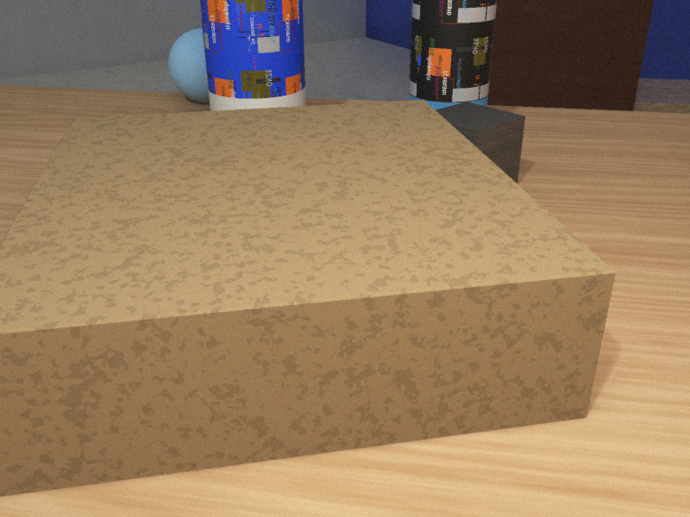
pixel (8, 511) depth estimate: 0.218 meters
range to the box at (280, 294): 0.214 meters
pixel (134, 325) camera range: 0.203 meters
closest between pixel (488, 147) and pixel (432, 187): Pixel (432, 187)
